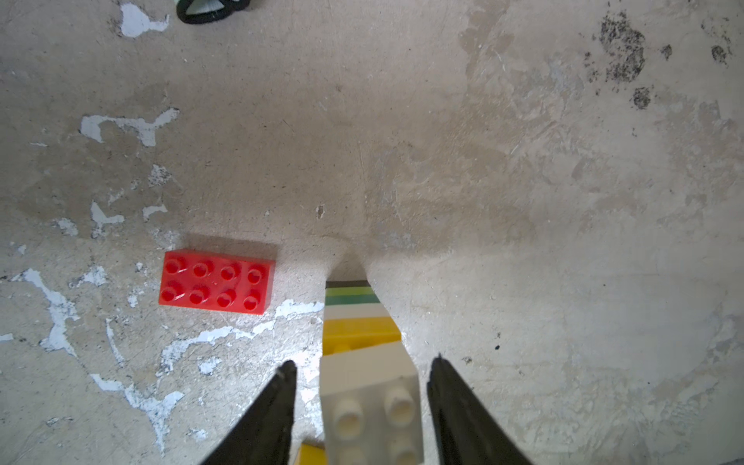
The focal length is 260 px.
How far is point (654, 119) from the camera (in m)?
0.24
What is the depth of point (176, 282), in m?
0.16
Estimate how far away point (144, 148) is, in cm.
17.7
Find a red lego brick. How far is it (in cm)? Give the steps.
Position in the image: (217, 280)
Edge pixels: (162, 276), (271, 289)
Size in pixels = √((271 - 162)² + (289 - 276)²) = 110 px
Real size ≈ 6.6 cm
Depth = focal length · real size / size in pixels = 260 · 6.6 / 110 = 15.6 cm
